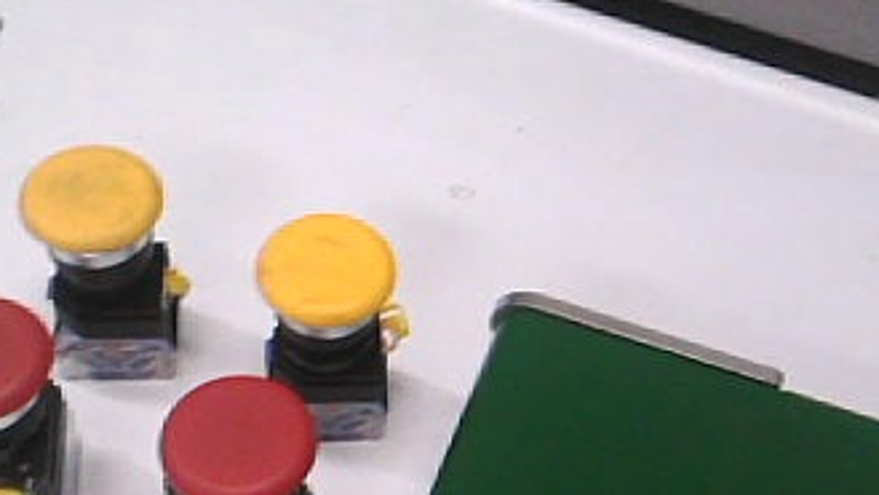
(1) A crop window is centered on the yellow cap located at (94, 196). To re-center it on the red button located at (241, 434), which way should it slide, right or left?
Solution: right
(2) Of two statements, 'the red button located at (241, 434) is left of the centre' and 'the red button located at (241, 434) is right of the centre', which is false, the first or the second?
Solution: the second
